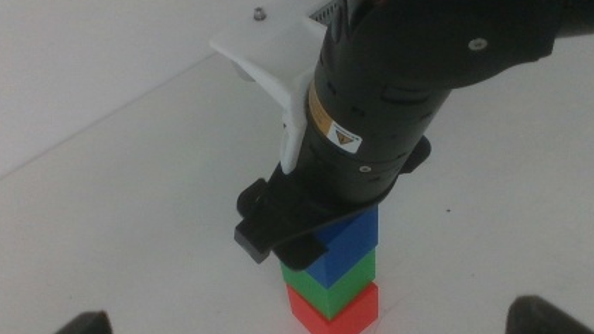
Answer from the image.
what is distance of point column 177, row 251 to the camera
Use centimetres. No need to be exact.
approximately 59 cm

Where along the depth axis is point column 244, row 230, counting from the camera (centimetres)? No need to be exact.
approximately 32 cm

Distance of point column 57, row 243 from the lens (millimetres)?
approximately 614 mm

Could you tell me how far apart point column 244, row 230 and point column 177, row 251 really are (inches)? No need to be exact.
approximately 11 in

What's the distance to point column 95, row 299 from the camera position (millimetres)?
approximately 566 mm

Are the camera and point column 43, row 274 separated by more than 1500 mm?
no

